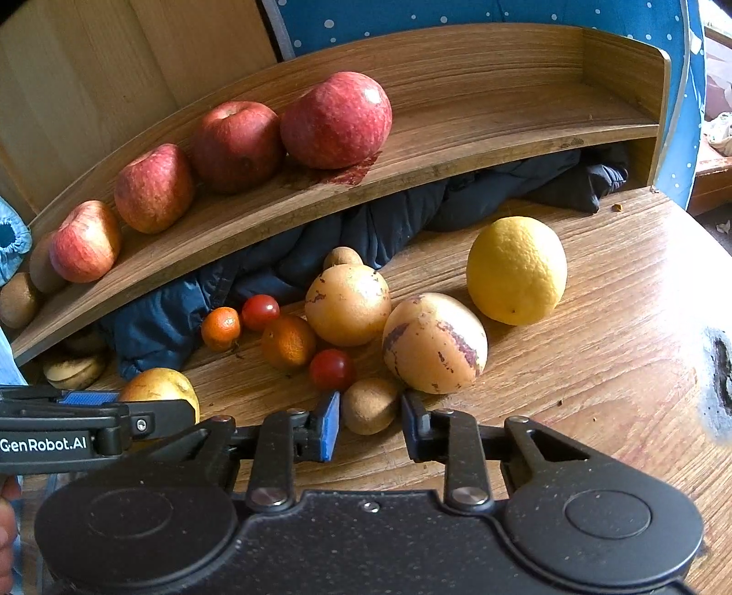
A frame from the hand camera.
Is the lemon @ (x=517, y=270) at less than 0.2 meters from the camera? Yes
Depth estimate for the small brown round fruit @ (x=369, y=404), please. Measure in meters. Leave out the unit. 0.150
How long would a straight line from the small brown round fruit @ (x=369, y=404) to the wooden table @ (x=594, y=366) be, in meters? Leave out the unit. 0.121
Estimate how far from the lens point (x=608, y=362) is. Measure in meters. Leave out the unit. 0.152
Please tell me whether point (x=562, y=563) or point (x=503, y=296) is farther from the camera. point (x=503, y=296)
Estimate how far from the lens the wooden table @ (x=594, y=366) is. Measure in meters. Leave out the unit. 0.153
